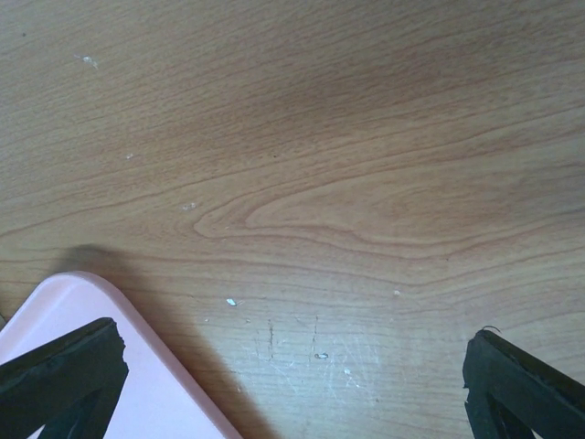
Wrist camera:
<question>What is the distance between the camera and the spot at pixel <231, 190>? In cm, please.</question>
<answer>15.6 centimeters</answer>
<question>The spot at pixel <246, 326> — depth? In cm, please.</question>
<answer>16.7 centimeters</answer>
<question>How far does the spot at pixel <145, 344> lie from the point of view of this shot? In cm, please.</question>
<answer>16.8 centimeters</answer>
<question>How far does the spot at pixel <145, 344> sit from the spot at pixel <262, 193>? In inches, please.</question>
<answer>3.6 inches</answer>
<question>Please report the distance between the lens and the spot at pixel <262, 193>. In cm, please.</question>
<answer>15.2 centimeters</answer>
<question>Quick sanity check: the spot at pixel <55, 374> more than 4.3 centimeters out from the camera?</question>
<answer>yes</answer>
